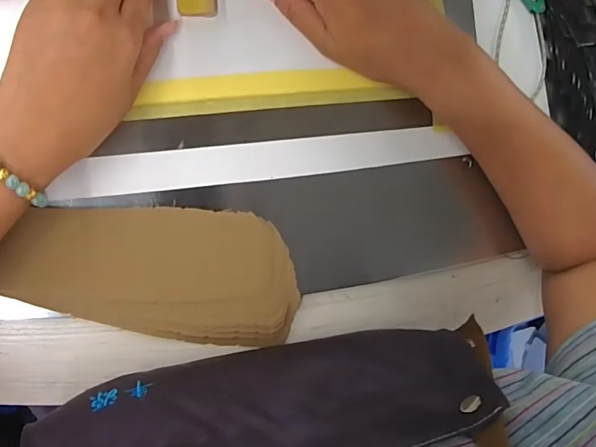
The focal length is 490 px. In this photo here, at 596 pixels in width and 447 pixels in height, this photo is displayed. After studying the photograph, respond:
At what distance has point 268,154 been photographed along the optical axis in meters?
0.32

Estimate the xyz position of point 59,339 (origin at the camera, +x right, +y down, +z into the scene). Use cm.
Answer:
(-15.8, 8.5, 30.0)

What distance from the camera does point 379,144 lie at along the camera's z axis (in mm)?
336

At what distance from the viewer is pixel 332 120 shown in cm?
32.8

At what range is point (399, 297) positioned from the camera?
0.37m

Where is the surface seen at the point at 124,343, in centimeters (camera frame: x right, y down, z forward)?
(-11.4, 8.4, 31.0)

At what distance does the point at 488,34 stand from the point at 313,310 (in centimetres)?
25.5

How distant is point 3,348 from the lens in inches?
11.41

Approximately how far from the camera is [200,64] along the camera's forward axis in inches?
11.80

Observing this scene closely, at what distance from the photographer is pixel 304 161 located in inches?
12.59

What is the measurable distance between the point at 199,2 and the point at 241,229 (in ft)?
0.49

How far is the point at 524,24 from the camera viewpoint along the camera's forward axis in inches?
14.40

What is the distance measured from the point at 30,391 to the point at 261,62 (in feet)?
0.93

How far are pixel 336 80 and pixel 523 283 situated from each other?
0.24 meters

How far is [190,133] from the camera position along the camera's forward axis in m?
0.30

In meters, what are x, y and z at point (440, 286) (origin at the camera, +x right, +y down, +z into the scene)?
(0.113, 0.052, 0.376)
